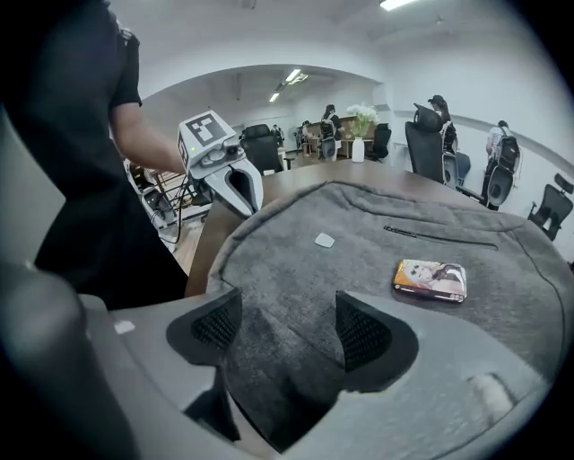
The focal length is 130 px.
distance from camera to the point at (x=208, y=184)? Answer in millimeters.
about 184 mm

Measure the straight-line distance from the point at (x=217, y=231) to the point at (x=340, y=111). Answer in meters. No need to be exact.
about 4.92 m

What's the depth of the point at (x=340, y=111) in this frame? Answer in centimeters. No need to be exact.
about 329 cm

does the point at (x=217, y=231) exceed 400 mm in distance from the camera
nope

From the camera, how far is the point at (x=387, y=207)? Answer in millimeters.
about 258 mm

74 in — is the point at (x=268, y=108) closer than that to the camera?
nope

